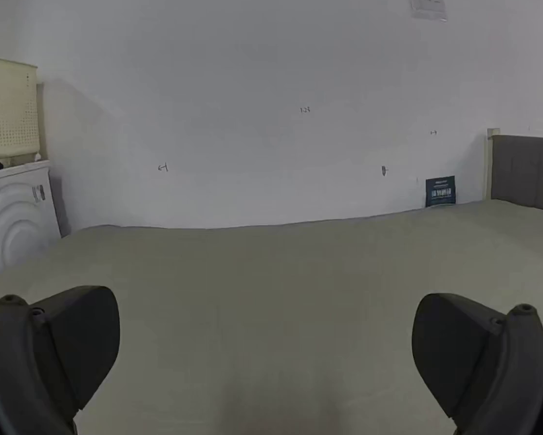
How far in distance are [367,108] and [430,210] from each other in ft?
1.69

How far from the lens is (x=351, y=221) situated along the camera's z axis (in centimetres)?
107.2

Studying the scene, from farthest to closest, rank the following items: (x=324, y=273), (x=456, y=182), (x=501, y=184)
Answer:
1. (x=456, y=182)
2. (x=501, y=184)
3. (x=324, y=273)

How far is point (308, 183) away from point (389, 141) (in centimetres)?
40.3

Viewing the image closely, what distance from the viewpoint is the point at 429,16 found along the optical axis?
3.003 ft

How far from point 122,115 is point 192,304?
0.94 meters

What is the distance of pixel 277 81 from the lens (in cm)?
102.7

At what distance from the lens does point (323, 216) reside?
3.916 ft

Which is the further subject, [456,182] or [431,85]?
[456,182]

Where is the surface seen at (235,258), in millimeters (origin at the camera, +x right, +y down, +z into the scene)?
(-107, 127, 834)

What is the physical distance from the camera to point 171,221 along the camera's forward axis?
1208mm

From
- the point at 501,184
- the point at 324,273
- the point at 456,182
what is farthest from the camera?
the point at 456,182

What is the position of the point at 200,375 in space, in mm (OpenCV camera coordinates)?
(-113, 265, 406)

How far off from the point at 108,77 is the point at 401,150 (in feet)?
4.55

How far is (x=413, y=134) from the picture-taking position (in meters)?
1.09

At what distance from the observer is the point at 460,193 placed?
1.17m

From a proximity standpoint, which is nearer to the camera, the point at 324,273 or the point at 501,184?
the point at 324,273

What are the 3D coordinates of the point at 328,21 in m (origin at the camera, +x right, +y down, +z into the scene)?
(0.252, -0.818, 0.944)

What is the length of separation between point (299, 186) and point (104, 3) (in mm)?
1311

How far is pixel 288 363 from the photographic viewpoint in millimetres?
430

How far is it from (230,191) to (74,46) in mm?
1102

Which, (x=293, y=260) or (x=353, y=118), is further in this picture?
(x=353, y=118)

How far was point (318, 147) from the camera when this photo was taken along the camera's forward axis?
1.11 metres
